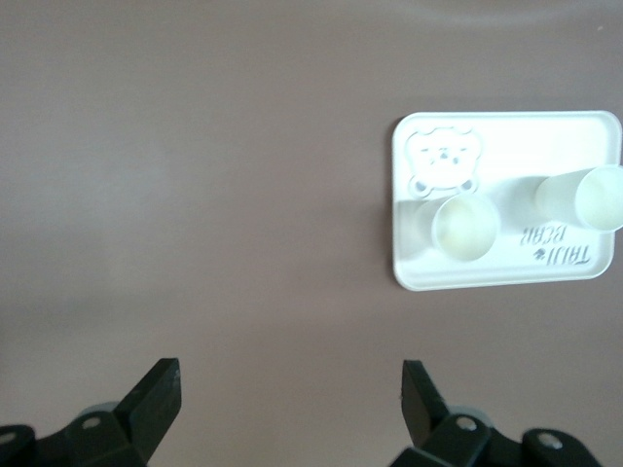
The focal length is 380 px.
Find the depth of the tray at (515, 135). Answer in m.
0.483 m

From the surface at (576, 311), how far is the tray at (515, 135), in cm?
26.4 cm

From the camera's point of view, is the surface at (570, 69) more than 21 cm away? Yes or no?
yes

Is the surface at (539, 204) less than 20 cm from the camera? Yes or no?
no

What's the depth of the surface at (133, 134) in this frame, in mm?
434 mm

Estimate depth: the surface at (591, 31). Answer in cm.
48.0 cm

